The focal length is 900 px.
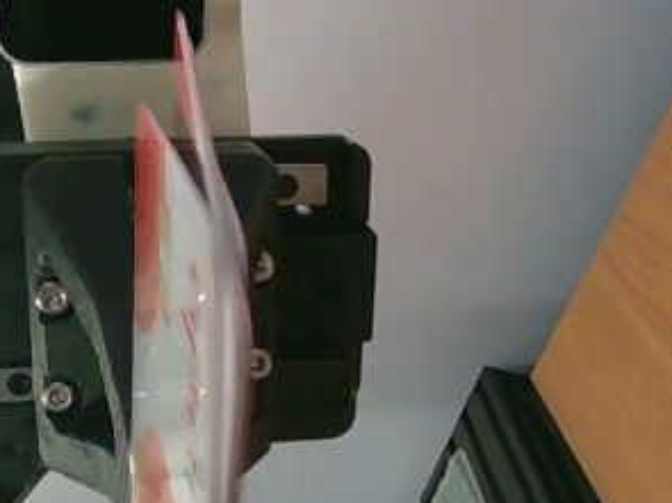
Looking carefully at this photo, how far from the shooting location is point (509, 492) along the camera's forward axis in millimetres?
613

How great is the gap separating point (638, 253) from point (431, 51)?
0.178 meters

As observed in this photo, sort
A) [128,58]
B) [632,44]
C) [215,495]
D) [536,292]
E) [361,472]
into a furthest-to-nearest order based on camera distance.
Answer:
1. [361,472]
2. [536,292]
3. [632,44]
4. [128,58]
5. [215,495]

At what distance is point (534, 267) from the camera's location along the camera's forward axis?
2.192ft

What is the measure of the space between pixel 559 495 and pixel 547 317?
16.0cm

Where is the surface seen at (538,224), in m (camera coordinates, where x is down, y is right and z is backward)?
(-0.019, 0.139, -0.653)

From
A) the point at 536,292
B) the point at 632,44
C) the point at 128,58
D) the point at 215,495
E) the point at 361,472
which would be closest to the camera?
the point at 215,495

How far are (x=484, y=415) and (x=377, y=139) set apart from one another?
8.73 inches

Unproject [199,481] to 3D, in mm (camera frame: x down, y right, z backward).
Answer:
(23, -14, -87)

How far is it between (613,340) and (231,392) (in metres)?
0.482

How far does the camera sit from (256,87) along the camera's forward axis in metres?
0.584

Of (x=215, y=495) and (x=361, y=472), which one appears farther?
(x=361, y=472)

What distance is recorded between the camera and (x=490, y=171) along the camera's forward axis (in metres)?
0.633

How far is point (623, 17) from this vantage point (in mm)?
591

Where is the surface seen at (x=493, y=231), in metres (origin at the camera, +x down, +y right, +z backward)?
(-0.014, 0.108, -0.653)

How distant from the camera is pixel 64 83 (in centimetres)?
17.9

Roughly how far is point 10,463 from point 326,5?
1.225 ft

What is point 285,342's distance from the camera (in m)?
0.205

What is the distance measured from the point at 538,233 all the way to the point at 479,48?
142 mm

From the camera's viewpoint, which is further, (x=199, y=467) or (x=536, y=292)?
(x=536, y=292)

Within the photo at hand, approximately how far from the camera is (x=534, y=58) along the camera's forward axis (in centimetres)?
59.8

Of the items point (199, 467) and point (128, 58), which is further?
point (128, 58)

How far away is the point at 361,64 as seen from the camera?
587 mm
